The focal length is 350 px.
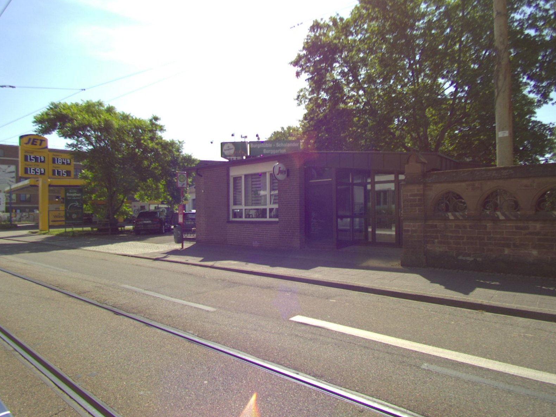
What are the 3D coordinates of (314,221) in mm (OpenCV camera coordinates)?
(1242, 433, 12453)

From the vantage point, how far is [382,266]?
9197 mm

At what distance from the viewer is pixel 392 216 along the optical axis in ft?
43.7

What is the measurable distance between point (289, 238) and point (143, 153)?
1427 cm

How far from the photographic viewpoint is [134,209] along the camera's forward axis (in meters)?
47.8

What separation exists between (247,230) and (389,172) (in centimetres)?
574

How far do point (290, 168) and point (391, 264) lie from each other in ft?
16.3

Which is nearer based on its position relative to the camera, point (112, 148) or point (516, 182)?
point (516, 182)

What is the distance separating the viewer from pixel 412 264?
348 inches

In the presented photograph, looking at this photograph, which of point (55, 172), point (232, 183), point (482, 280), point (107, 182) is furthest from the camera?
point (55, 172)

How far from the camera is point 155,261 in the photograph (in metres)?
11.6

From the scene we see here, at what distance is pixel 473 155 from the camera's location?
31.0 meters

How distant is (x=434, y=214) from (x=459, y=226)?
1.95 ft

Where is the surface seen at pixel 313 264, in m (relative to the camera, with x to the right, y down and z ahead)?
(0.98, 1.52, 9.94)

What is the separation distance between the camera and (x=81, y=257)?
12621 mm

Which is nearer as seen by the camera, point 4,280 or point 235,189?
point 4,280

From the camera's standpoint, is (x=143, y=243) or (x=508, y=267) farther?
(x=143, y=243)

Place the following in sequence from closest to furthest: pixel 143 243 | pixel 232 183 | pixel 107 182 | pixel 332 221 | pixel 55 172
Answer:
pixel 332 221, pixel 232 183, pixel 143 243, pixel 107 182, pixel 55 172

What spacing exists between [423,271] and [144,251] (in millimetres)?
10719

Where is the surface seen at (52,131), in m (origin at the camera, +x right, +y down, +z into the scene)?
(-15.24, -5.04, 22.81)

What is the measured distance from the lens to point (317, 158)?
1230 centimetres

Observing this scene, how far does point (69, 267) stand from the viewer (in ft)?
32.0

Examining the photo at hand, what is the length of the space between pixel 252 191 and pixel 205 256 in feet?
12.0
